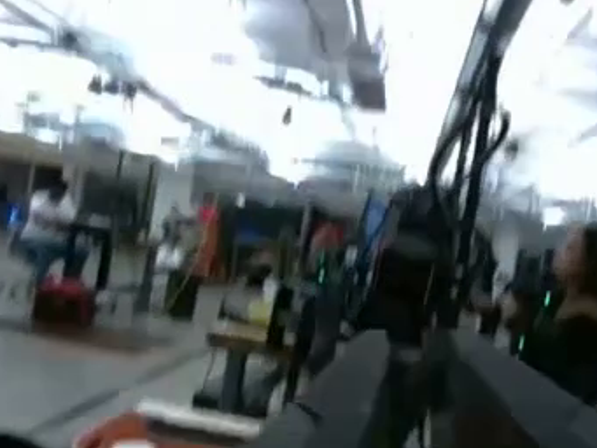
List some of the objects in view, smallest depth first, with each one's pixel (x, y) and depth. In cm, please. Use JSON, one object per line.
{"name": "white keyboard", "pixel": [177, 415], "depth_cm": 85.0}
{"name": "wooden desk", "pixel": [238, 342], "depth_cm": 176.4}
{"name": "red bag", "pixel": [58, 301], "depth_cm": 470.6}
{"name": "black metal pole", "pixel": [144, 294], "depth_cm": 488.0}

